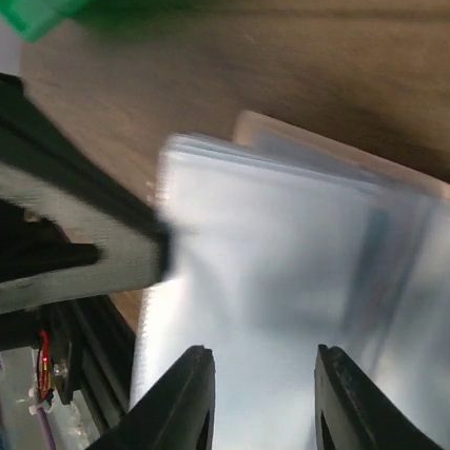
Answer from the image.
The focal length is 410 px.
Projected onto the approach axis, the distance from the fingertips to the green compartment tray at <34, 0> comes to twenty-three centimetres.
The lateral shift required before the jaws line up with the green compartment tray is fifteen centimetres left.
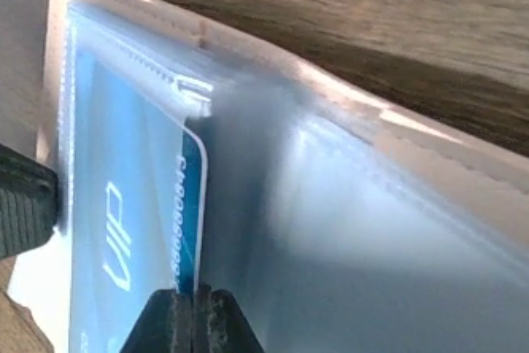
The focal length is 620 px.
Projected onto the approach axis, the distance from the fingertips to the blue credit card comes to two centimetres.
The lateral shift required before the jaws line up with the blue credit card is one centimetre left.
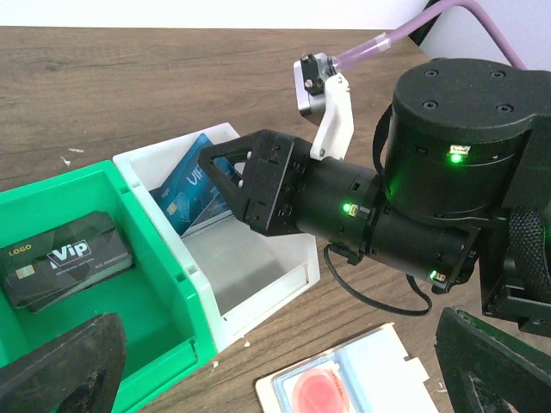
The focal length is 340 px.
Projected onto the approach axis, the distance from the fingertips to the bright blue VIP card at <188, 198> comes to twenty-two centimetres.
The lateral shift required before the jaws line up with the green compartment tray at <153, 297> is eleven centimetres left.
